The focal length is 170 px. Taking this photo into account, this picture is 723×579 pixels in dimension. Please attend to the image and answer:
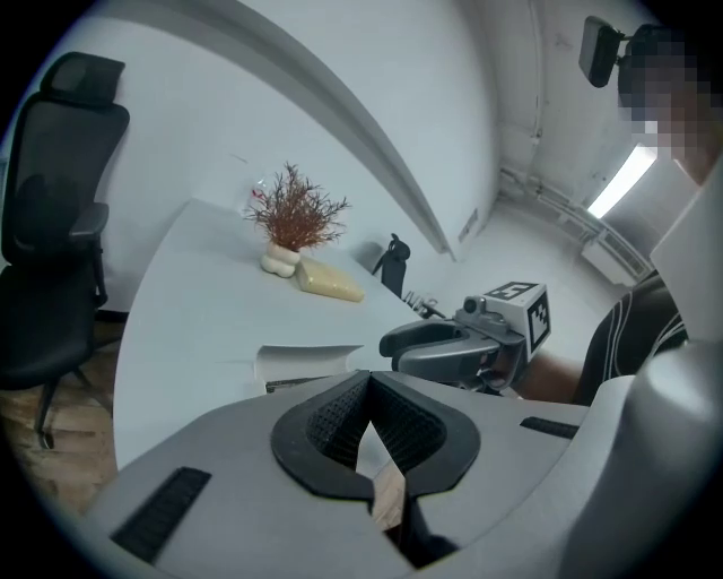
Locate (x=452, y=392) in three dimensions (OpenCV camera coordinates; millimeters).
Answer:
(42, 51, 71)

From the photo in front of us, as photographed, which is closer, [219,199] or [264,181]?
[219,199]

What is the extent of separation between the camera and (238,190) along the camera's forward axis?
2.047 ft

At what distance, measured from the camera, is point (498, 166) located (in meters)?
1.902

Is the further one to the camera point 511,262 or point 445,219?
point 511,262

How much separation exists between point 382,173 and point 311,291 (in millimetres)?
1073

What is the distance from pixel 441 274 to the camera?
9.994 feet

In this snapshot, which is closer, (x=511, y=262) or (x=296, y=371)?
(x=296, y=371)

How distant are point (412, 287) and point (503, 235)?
2.041 meters

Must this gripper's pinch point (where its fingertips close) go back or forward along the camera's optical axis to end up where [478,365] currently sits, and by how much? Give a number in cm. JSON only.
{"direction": "forward", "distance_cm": 2.3}

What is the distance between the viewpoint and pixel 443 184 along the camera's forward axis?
4.453 feet

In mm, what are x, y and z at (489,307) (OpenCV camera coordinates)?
(146, 22, 176)

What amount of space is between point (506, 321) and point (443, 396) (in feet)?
0.458

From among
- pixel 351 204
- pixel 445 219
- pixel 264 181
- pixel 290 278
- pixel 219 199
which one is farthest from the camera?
pixel 445 219

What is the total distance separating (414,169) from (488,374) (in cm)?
130.7

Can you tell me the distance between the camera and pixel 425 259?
2.360m

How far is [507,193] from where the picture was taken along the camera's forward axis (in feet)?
7.802

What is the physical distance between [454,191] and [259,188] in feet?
5.804

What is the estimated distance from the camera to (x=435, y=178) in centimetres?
123.3

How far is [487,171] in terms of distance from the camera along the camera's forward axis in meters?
1.751

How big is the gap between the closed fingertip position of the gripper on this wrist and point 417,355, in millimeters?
45

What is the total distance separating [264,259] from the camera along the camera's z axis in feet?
1.353

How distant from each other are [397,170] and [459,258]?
236.5cm

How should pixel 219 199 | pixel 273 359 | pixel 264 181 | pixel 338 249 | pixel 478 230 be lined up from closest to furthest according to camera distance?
pixel 273 359, pixel 219 199, pixel 264 181, pixel 338 249, pixel 478 230

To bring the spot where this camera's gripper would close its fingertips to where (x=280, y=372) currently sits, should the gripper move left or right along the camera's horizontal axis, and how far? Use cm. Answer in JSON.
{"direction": "left", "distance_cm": 12.4}

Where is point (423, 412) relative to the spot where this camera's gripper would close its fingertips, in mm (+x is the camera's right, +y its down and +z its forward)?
(16, -2, -50)

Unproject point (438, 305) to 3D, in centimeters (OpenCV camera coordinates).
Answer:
(142.8, 34.4, 320.1)
